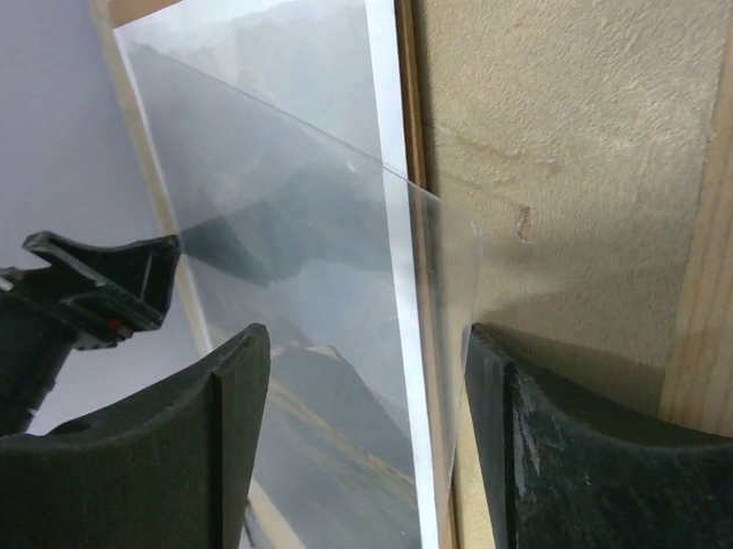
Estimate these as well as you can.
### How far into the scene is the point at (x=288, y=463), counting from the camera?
37.7 cm.

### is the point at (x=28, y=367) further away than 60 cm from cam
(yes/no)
no

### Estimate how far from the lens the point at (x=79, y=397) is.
The depth is 49.6 cm.

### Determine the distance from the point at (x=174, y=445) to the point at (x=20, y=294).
Around 30.3 cm.

